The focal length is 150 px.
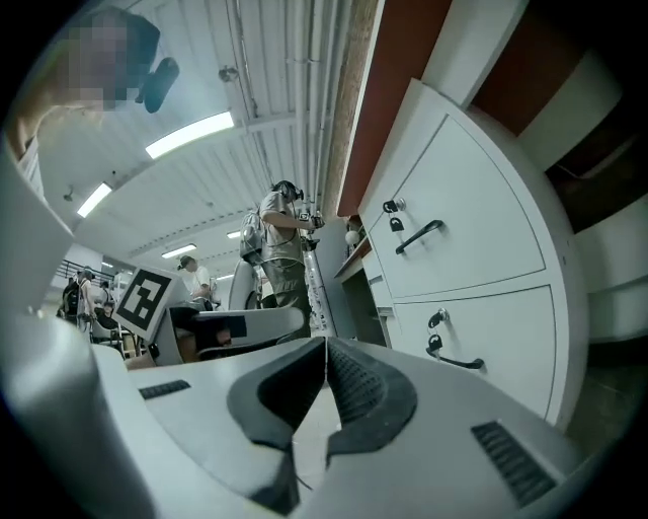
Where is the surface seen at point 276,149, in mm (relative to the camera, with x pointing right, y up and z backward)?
(-783, 1791, -2084)

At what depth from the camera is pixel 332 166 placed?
6.823 feet

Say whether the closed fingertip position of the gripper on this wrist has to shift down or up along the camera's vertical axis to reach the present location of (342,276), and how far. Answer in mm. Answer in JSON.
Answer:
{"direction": "down", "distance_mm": 79}

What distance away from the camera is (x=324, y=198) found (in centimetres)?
300.4

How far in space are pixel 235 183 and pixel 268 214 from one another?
229.8 cm

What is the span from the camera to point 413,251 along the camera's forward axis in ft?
0.77

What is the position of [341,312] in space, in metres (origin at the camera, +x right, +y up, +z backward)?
(0.176, -0.568, -1.625)

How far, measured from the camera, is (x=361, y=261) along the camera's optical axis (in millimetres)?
821

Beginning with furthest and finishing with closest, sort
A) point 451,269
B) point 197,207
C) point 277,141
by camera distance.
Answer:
point 197,207, point 277,141, point 451,269

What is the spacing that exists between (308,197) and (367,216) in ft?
9.26

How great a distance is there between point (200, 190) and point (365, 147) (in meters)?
3.32

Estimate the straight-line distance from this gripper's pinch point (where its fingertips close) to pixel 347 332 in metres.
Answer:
1.66

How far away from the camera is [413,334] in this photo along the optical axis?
27.4cm

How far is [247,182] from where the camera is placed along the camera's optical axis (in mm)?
2533

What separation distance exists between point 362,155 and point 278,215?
0.81 metres

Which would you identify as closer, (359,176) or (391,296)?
(359,176)

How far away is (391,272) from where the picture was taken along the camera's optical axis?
322 mm

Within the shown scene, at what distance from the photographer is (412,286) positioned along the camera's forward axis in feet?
0.84

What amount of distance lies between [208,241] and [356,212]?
14.710 ft

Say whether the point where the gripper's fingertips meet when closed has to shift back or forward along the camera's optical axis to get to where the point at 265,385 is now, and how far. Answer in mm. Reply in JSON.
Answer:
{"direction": "back", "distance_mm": 57}

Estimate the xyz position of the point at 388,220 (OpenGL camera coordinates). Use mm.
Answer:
(124, 80, -285)

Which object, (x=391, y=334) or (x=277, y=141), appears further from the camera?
(x=277, y=141)

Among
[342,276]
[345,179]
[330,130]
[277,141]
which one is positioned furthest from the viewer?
[277,141]

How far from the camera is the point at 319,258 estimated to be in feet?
5.85

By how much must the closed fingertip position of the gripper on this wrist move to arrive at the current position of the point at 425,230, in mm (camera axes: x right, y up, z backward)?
(138, 93, -71)

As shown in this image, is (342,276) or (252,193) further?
(252,193)

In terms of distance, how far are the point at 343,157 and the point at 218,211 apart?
2.92 metres
